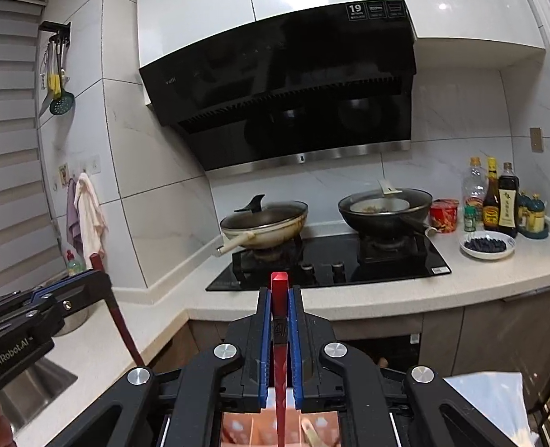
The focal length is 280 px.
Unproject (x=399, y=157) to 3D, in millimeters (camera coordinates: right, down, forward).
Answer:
(513, -276, 1058)

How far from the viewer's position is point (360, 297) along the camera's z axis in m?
0.68

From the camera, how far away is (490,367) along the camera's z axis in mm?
603

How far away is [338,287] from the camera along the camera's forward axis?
748 mm

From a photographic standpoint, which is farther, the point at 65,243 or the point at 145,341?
the point at 65,243

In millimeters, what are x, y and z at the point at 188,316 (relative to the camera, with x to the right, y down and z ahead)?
(-262, 282, 790)

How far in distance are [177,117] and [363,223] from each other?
72.6 cm

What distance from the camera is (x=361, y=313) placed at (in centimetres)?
64.6

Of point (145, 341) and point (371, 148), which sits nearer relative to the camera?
point (145, 341)

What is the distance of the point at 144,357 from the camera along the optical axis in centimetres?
58.6

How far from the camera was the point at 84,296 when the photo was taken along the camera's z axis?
13.2cm

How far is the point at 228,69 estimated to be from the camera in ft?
2.54

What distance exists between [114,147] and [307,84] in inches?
24.44

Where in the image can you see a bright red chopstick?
(280, 376)

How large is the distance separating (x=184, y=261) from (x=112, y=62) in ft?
2.58

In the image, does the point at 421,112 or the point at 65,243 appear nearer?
the point at 65,243

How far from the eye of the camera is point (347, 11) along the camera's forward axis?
60.3 cm

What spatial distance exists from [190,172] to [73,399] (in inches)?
38.23
